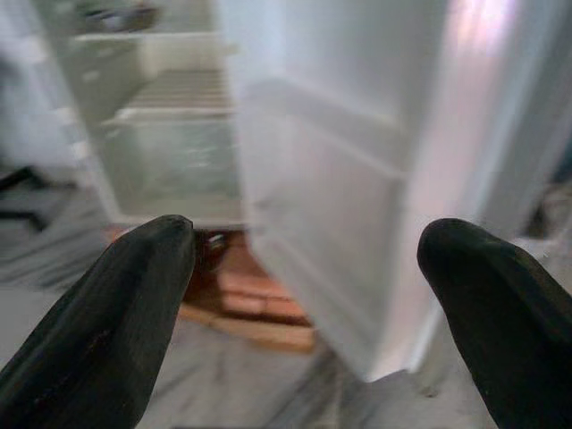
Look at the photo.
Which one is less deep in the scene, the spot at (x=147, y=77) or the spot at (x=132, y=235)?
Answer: spot at (x=132, y=235)
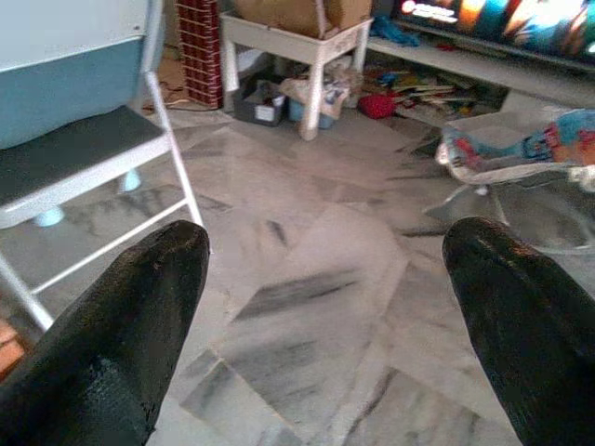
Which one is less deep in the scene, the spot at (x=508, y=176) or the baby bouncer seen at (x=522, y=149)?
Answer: spot at (x=508, y=176)
